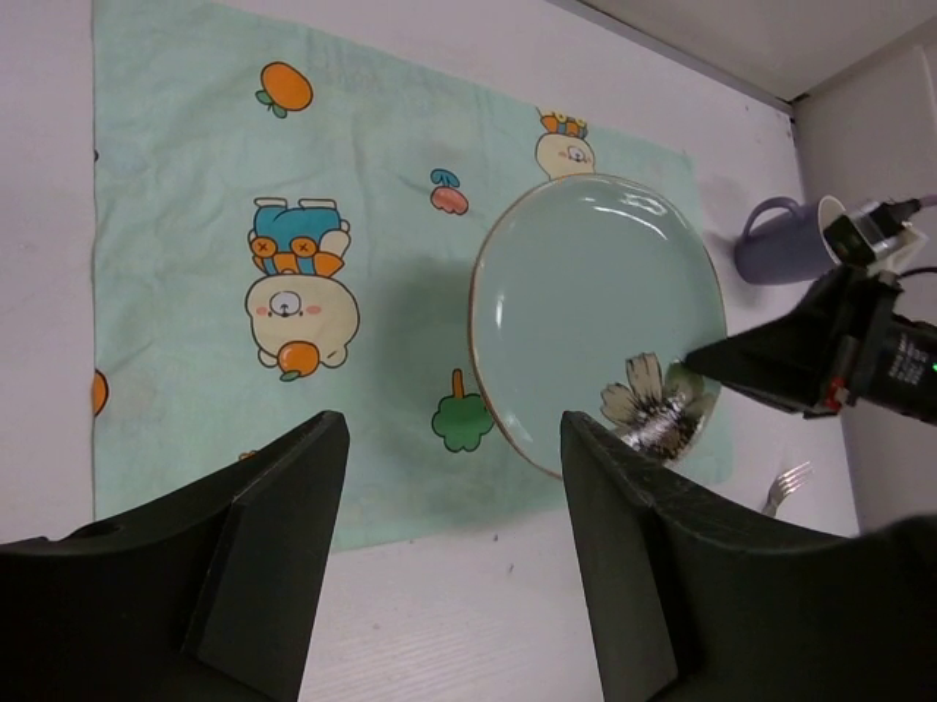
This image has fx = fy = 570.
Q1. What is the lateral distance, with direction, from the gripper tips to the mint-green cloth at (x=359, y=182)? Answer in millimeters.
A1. Something like 73 mm to the left.

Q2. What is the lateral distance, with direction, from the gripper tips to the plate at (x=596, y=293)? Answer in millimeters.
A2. Something like 86 mm to the right.

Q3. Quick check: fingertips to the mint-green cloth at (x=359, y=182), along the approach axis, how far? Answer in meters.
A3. Around 0.269 m to go.

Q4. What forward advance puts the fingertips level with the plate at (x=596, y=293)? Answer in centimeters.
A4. The plate at (x=596, y=293) is 18.3 cm ahead.

